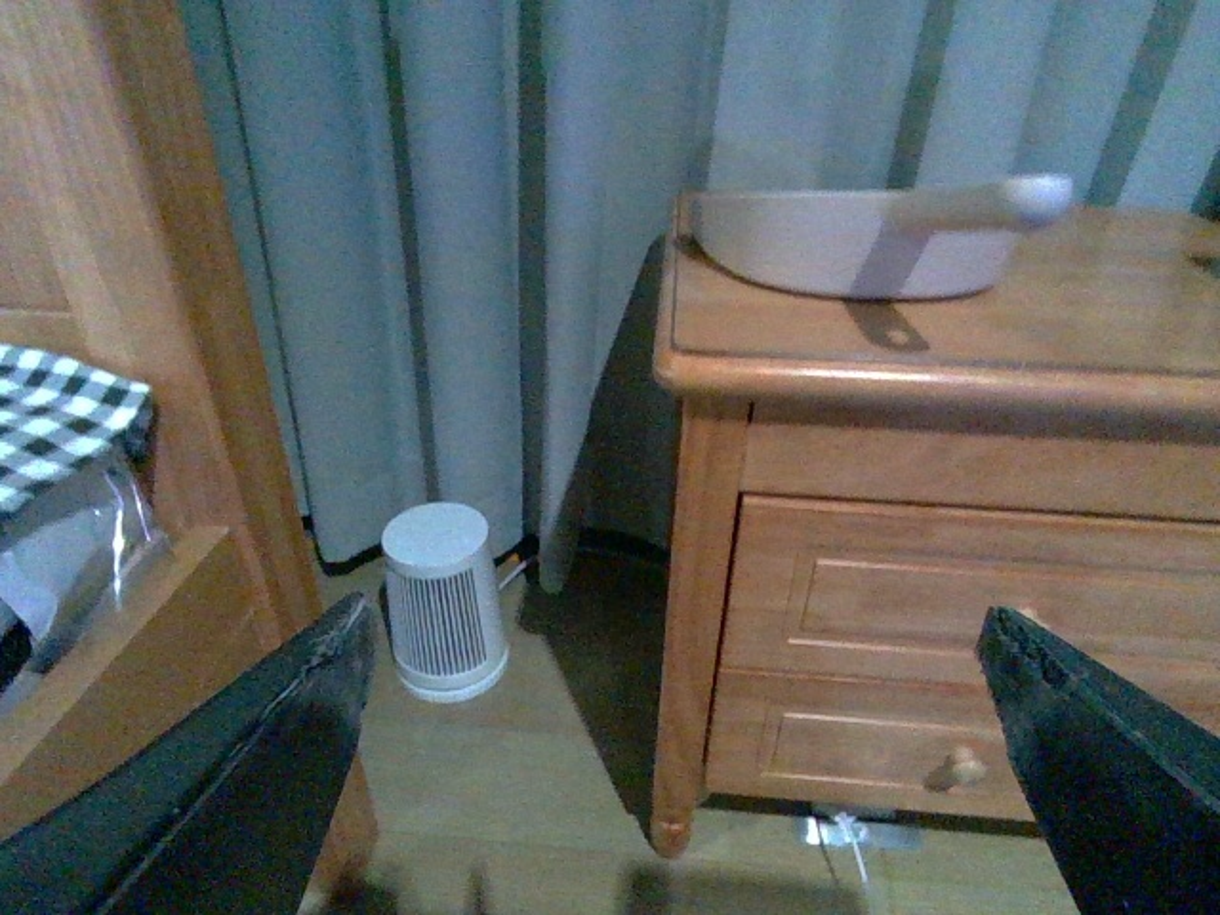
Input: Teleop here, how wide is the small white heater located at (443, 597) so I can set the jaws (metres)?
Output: approximately 0.114 metres
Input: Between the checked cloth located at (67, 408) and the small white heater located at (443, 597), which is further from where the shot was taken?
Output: the small white heater
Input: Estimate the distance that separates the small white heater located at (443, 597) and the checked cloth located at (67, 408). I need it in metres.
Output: approximately 0.440 metres
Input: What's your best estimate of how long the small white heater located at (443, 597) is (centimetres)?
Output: approximately 21.4 centimetres
